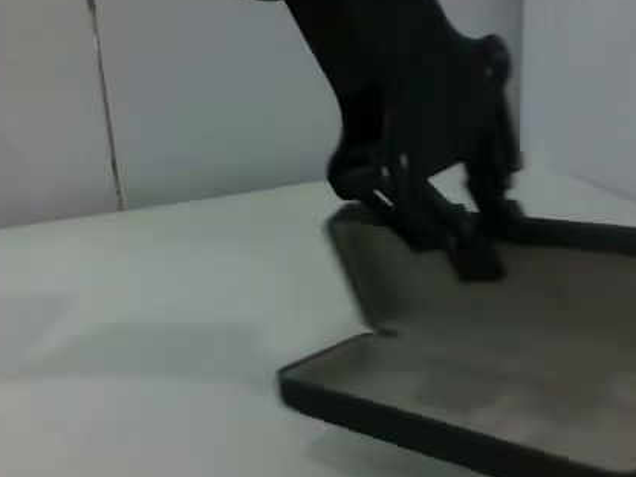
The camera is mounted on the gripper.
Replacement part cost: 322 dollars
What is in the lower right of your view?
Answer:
It is a grey object with dark edges that looks like an open case or shallow tray.
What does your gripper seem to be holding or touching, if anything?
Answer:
Seemingly the grey object's back edge
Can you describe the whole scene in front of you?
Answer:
A dark gripper reaches down from the top over a grey, dark-edged object that looks like an open case or tray. It rests on a white surface with faint shadows, and there are pale panels behind it. The picture is rather blurry.
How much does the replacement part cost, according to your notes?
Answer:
322 dollars
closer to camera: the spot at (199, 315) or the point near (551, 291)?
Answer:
The point near (551, 291)
